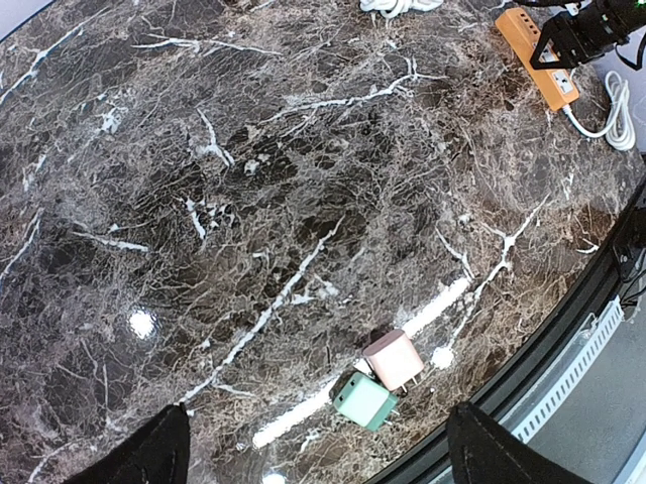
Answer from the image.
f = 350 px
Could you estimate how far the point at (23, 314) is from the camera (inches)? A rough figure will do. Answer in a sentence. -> Along the camera's viewing axis, the point at (23, 314) is 10 inches out.
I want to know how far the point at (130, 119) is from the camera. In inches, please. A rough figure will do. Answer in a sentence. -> Seen from the camera, the point at (130, 119) lies at a depth of 12 inches.
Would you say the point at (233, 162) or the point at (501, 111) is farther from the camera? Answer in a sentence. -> Given the point at (233, 162) and the point at (501, 111), the farther one from the lens is the point at (501, 111).
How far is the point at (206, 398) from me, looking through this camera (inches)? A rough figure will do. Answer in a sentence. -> Looking through the camera, the point at (206, 398) is about 11 inches away.
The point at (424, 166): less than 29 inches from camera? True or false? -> true
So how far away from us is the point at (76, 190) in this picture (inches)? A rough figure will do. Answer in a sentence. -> The distance from the camera to the point at (76, 190) comes out to 11 inches.
